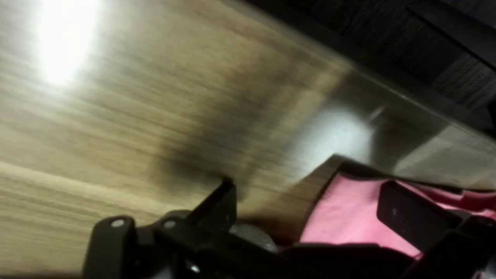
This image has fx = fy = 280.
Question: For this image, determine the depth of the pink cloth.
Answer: 0.167m

